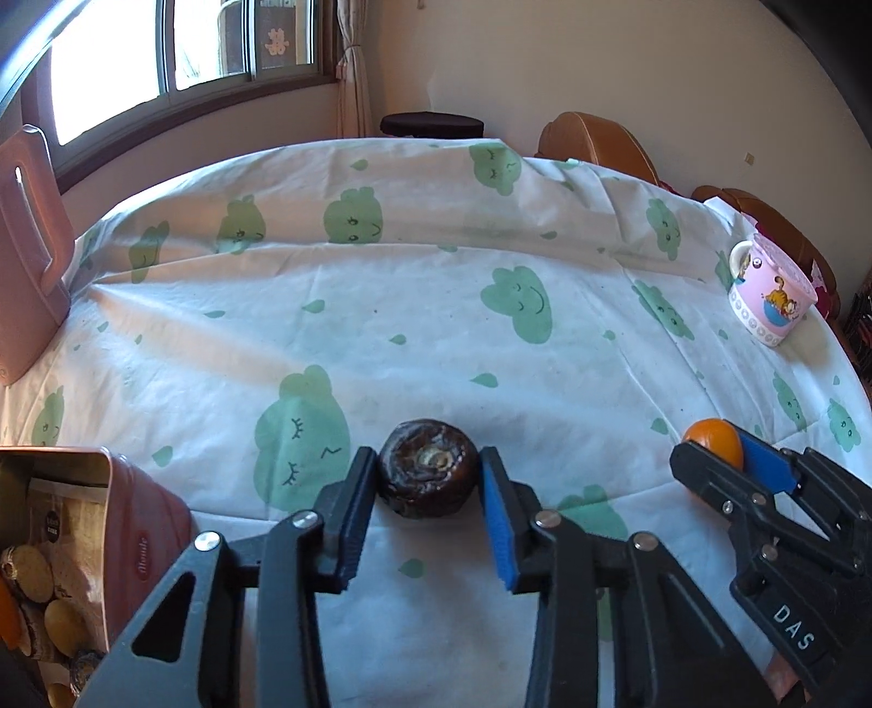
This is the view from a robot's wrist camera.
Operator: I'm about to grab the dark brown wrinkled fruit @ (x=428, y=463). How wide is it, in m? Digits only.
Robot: 0.034
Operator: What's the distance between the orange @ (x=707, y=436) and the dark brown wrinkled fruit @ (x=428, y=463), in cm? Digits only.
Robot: 11.9
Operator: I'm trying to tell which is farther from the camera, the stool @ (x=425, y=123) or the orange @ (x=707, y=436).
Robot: stool
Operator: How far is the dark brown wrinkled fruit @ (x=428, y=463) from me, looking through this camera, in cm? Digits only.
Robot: 10.8
